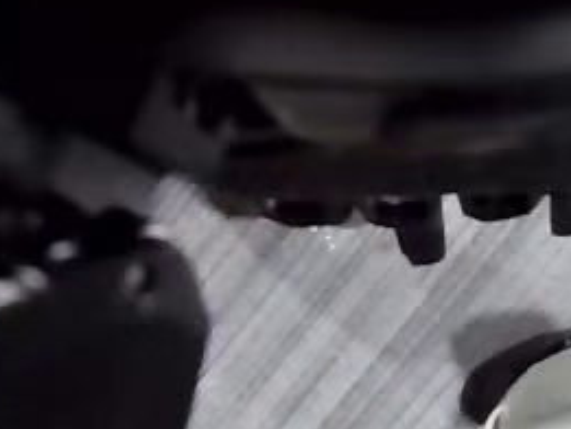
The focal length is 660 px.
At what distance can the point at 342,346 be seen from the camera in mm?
646

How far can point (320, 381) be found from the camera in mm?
649

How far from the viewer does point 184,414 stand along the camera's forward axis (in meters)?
0.071

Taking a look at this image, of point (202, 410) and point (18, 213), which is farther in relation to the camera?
point (202, 410)

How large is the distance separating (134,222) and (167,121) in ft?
0.035

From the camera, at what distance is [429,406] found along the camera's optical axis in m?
0.603

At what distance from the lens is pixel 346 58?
5.6 cm

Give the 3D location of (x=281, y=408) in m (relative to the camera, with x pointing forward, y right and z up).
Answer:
(0.661, -0.006, -0.198)

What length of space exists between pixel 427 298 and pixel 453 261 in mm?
43

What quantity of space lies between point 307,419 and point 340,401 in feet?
0.131

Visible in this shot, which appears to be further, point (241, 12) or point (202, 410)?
point (202, 410)

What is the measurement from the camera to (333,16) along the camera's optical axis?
53 mm

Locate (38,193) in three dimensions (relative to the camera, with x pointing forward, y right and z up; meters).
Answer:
(0.061, -0.021, 0.001)

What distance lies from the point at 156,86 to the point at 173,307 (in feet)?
0.068

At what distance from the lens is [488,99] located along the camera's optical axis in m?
0.058

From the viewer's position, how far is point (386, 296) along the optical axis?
2.084 ft

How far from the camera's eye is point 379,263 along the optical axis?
2.110 feet

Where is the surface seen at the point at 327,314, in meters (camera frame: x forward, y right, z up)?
(0.657, 0.041, -0.100)

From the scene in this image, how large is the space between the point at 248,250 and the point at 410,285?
17.6 cm

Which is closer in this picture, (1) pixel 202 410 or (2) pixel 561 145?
(2) pixel 561 145
